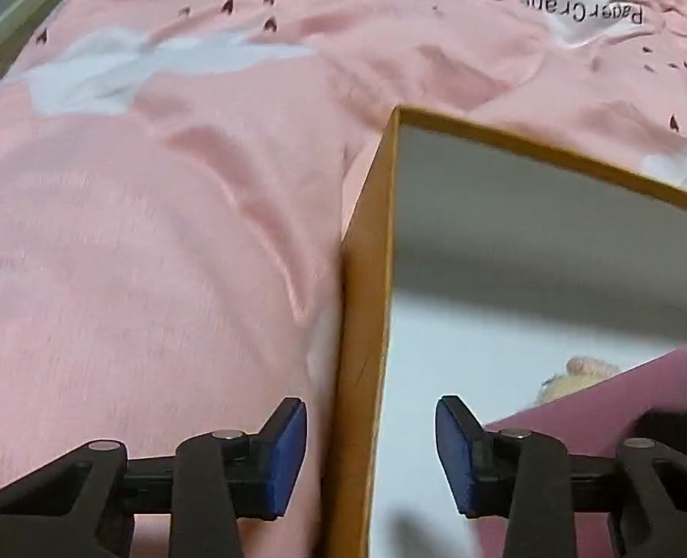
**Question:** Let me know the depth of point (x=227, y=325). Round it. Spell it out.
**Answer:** twenty-one centimetres

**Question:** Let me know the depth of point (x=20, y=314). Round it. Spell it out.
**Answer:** sixteen centimetres

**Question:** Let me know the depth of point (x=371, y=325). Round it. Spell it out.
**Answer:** twenty centimetres

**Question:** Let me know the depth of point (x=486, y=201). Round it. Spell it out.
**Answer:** twenty-nine centimetres

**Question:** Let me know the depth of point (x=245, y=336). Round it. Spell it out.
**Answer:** twenty-one centimetres

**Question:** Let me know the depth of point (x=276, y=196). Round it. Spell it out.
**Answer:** twenty-eight centimetres

